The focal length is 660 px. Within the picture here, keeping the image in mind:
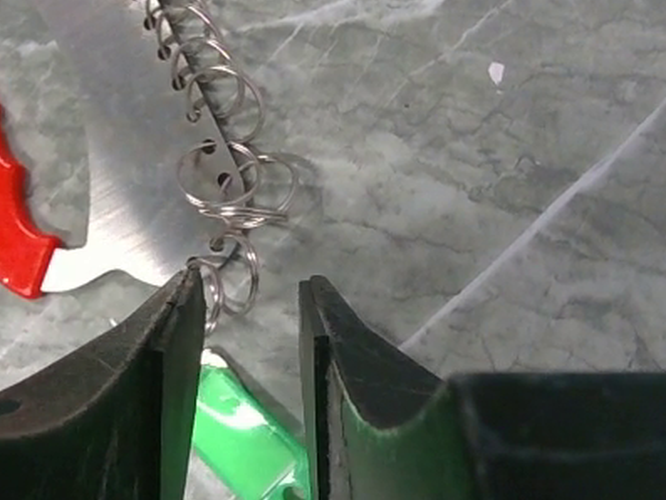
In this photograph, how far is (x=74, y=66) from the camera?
0.608ft

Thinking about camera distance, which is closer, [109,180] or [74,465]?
[74,465]

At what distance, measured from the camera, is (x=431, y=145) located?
6.62 inches

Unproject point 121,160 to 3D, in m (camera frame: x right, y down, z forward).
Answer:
(-0.060, -0.026, 0.183)

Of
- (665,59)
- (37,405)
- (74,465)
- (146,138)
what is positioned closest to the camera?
(74,465)

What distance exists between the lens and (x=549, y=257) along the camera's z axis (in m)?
0.164

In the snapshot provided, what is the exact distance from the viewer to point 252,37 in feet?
0.578

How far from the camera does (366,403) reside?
74 mm

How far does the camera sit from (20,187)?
0.616ft

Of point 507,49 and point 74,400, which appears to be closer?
point 74,400

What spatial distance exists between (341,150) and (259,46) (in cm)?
3.7

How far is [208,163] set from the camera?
7.00 inches

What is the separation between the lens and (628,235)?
0.161 meters

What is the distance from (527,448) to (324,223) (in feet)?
0.460

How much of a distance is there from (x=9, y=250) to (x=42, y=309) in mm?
20

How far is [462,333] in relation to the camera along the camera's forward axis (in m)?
0.167

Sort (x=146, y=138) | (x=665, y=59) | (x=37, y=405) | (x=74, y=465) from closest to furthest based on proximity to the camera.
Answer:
(x=74, y=465)
(x=37, y=405)
(x=665, y=59)
(x=146, y=138)

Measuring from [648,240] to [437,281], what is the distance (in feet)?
0.162

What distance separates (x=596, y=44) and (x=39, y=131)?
154 millimetres

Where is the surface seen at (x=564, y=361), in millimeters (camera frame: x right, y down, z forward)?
(54, 26, 163)

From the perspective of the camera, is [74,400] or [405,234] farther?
[405,234]

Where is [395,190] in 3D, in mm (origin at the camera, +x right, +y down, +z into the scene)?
(16, -15, 170)
